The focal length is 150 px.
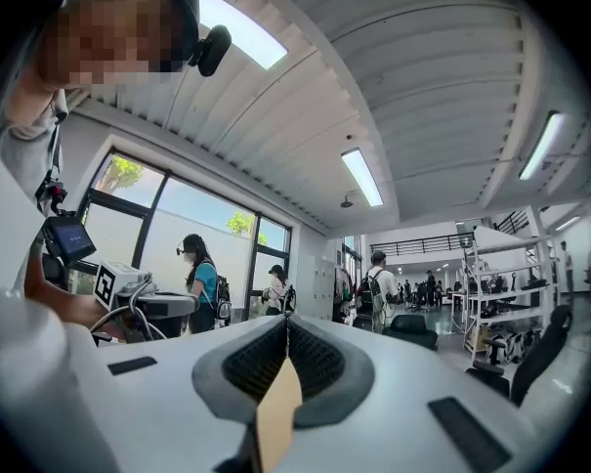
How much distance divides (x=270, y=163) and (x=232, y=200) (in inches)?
35.79

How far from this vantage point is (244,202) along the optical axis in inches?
96.38

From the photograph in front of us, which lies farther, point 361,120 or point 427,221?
point 427,221

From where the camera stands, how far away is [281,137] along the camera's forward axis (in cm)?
155.8

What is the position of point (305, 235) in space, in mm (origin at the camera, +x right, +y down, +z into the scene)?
(225, -34, 3384)

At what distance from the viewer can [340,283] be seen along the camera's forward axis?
375.7 cm

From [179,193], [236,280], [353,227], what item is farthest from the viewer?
[353,227]

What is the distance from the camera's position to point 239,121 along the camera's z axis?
1345 millimetres

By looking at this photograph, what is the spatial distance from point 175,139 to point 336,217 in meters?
3.324

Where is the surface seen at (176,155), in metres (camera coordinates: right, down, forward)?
(-1.460, -1.016, 1.402)

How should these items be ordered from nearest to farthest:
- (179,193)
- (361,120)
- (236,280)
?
(361,120) → (179,193) → (236,280)

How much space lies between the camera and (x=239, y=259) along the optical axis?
7.944 feet

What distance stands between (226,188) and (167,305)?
218.3 centimetres

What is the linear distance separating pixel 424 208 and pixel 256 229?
137.89 inches

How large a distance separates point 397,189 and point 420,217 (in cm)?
125.2

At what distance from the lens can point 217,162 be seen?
1804 mm

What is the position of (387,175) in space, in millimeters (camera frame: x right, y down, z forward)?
(1234, -827, 1749)

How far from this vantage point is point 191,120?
124.2cm

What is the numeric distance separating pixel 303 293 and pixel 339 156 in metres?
2.374

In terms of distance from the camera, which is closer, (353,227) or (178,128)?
(178,128)

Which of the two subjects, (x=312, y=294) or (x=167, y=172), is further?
(x=312, y=294)

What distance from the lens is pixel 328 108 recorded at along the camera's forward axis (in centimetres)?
118.8

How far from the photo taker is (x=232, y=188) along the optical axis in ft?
6.654
